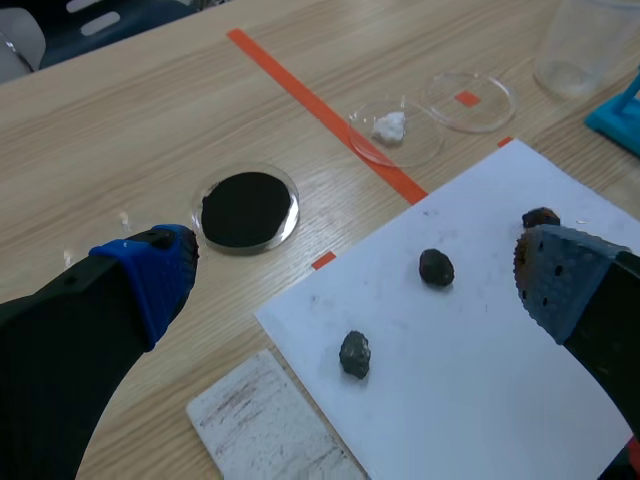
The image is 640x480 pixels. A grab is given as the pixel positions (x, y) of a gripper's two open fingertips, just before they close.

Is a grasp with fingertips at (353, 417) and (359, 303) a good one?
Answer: Yes

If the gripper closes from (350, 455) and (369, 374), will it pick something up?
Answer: No

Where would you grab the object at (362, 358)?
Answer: [[323, 351], [386, 361]]

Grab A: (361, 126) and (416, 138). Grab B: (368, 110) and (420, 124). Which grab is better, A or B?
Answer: A

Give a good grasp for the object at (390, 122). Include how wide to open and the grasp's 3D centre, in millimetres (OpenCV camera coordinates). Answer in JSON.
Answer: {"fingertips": [[362, 127], [415, 134]], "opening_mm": 50, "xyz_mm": [61, -110, 371]}

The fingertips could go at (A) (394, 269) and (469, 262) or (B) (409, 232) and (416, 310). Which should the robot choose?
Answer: A

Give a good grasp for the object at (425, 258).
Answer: [[404, 256], [467, 286]]

